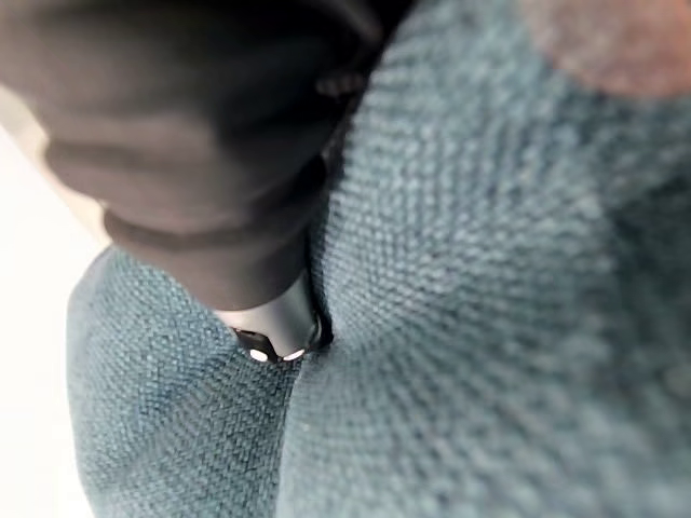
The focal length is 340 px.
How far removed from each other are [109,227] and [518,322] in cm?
7.7

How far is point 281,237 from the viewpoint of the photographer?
0.068 meters

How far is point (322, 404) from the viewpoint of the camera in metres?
0.079

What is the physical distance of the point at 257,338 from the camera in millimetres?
82

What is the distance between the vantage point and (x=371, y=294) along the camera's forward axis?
72 mm

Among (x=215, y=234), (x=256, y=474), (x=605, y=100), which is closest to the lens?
(x=605, y=100)

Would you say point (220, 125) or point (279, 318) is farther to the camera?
point (279, 318)

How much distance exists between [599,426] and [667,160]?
0.114 feet

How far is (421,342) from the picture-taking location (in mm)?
64

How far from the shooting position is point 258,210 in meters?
0.061

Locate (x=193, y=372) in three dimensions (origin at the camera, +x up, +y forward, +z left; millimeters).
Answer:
(-27, 95, 38)

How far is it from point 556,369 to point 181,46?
0.216 feet

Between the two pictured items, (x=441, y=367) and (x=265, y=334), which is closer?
(x=441, y=367)

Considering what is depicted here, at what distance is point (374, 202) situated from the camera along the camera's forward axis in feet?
0.209

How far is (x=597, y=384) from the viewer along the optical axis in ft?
0.147

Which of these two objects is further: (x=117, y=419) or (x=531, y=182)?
(x=117, y=419)

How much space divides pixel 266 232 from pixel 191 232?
0.013 m

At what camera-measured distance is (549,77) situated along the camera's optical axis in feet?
0.145

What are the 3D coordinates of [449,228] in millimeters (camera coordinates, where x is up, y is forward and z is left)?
(8, 57, -20)

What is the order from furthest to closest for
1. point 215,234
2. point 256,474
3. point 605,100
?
point 256,474
point 215,234
point 605,100

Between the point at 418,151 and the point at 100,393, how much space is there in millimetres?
104

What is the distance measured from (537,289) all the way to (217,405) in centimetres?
7.8

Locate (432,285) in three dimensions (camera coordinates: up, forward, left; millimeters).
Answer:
(-2, 61, -18)
